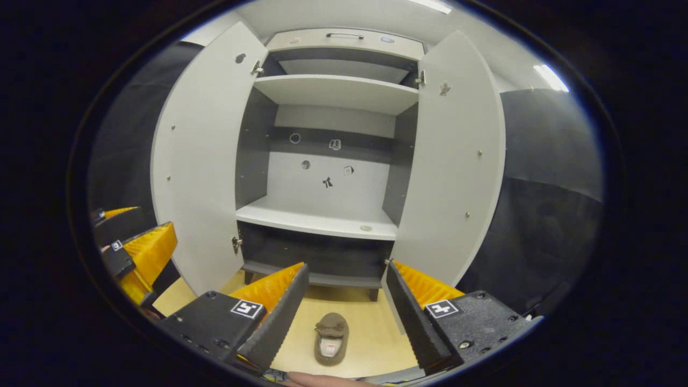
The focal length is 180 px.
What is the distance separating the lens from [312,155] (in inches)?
26.37

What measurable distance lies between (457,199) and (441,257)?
0.384 ft

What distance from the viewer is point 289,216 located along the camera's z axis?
0.487 m

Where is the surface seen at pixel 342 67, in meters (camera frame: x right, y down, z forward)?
(-0.013, -0.545, 0.461)

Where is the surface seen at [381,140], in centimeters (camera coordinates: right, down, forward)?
(14.3, -26.4, 65.3)

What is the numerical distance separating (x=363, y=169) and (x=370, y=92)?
0.350 metres

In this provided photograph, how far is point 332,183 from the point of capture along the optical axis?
697 mm

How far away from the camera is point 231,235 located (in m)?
0.404

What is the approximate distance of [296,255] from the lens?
0.582 m

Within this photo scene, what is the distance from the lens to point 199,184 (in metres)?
0.256

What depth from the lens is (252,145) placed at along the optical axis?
1.576 ft

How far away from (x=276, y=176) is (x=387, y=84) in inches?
22.65

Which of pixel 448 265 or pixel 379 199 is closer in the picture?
pixel 448 265

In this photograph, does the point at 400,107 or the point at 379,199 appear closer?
the point at 400,107

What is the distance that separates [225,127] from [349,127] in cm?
47.3

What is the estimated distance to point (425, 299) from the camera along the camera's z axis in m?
0.081

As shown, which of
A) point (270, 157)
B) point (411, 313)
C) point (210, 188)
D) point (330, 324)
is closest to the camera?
point (411, 313)

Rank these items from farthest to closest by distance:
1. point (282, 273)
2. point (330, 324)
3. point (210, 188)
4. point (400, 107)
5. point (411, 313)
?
1. point (400, 107)
2. point (330, 324)
3. point (210, 188)
4. point (282, 273)
5. point (411, 313)

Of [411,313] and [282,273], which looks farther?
[282,273]

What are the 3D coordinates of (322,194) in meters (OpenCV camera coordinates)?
(-0.099, -0.016, 0.707)

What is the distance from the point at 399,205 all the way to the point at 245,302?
517mm

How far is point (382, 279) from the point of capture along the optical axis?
0.476 meters

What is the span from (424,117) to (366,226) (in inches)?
14.65
